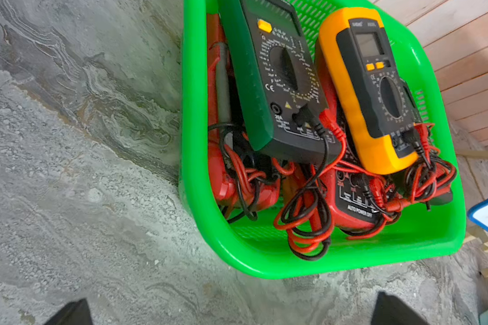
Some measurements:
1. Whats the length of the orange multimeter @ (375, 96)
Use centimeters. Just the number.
13.7
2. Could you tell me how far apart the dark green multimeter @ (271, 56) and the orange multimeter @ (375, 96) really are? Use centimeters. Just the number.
9.5
